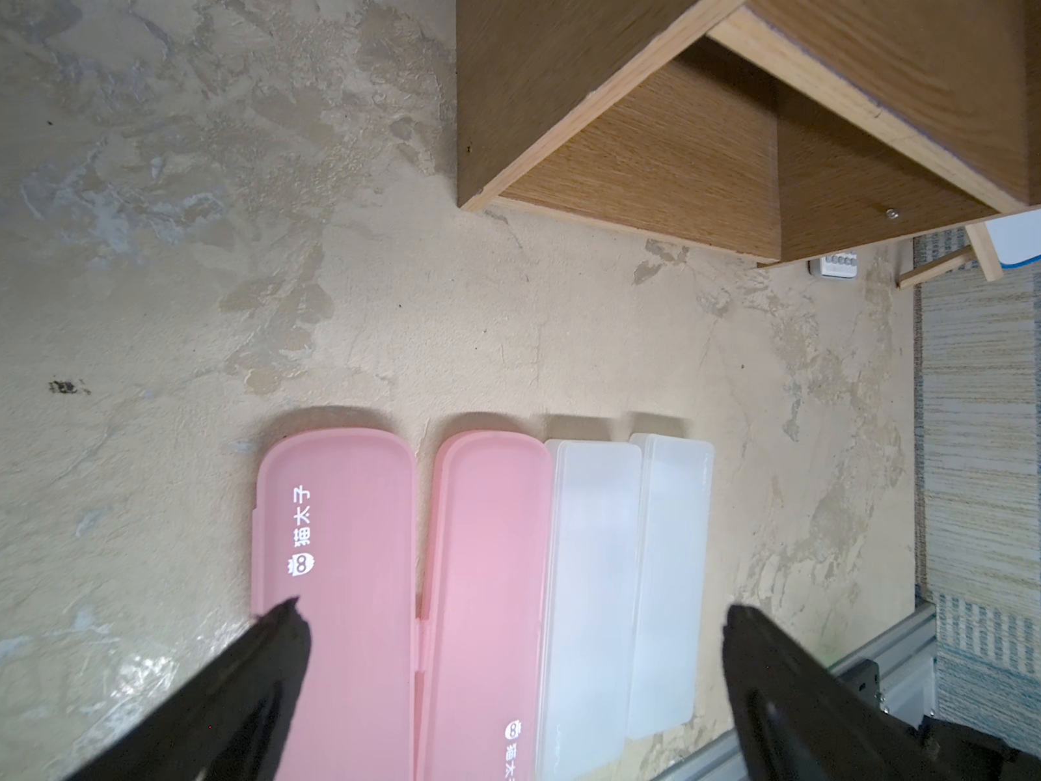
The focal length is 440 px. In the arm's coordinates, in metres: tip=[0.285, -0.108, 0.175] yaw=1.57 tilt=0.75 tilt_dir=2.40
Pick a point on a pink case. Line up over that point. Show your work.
Pink case: at (333, 516)
Where the gripper would land: (370, 506)
Gap right in the image ~ -0.017 m
Gap up in the image ~ -0.003 m
Image right, in the arm's axes = (cos(yaw), sin(yaw)) = (cos(1.57), sin(1.57)) = (0.001, 1.000)
Image up, in the arm's axes = (-sin(yaw), cos(yaw)) = (-1.000, 0.001)
Move = gap right * image right + gap up * image up = -0.017 * (0.001, 1.000) + (-0.003) * (-1.000, 0.001) = (0.003, -0.017) m
Target = tip + move = (0.285, -0.108) + (0.003, -0.017) = (0.288, -0.125) m
Distance to move = sqrt(0.003**2 + (-0.017)**2) = 0.017 m
Already lined up (within 0.02 m)? 0.017 < 0.02, so yes
